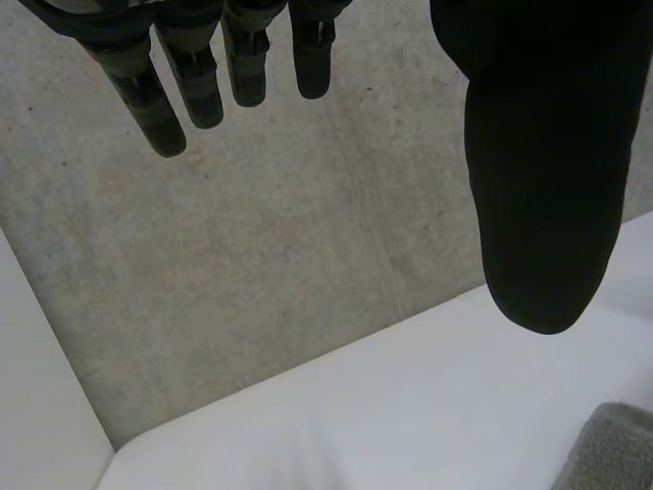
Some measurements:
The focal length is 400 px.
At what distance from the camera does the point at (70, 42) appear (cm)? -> I'd estimate 61.4 cm.
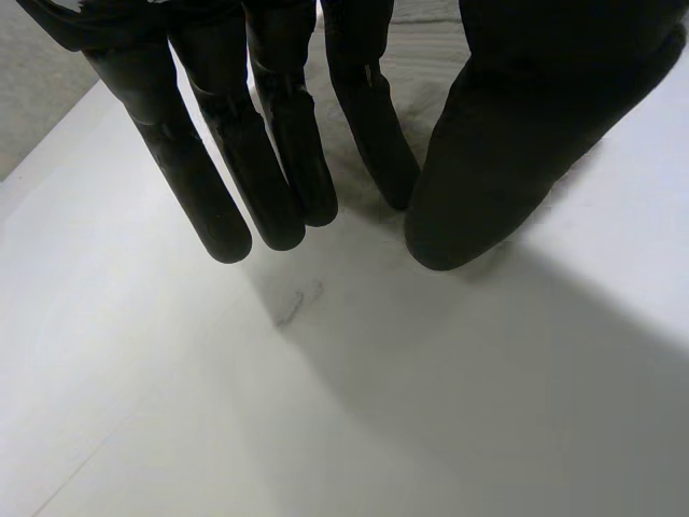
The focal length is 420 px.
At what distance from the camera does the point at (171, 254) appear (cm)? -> I'd estimate 24.6 cm.
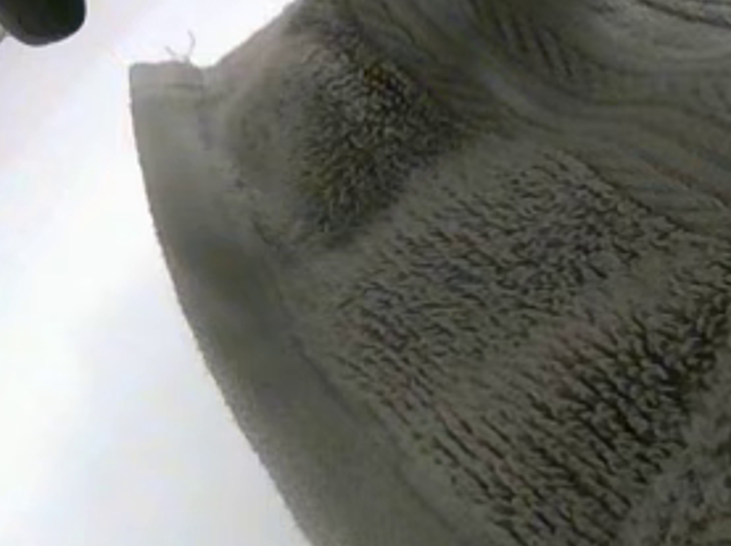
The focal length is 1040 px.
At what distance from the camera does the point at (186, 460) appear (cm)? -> I'd estimate 21.3 cm.
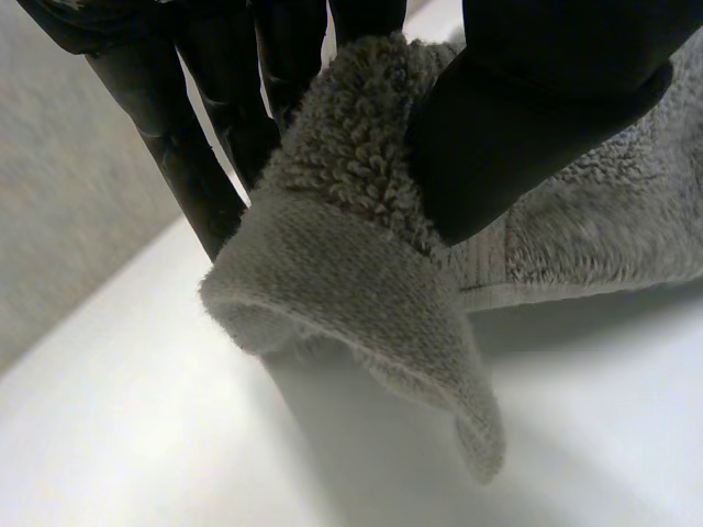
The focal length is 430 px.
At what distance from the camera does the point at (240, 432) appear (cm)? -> I'd estimate 24.0 cm.
